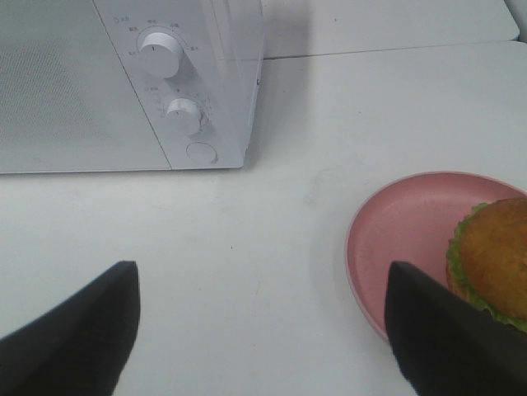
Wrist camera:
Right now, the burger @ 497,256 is 252 mm from the gripper tips.
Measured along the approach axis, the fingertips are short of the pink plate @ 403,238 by 264 mm.
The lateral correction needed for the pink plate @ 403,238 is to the right.
